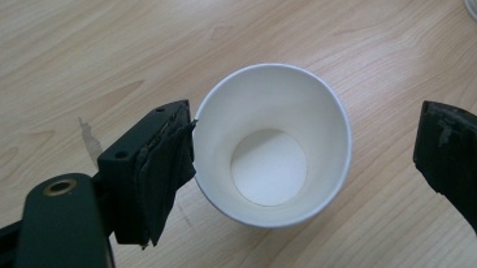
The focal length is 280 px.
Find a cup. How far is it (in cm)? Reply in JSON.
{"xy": [272, 133], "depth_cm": 20.6}
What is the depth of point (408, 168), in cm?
20.0
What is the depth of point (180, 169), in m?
0.087
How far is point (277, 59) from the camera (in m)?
0.229
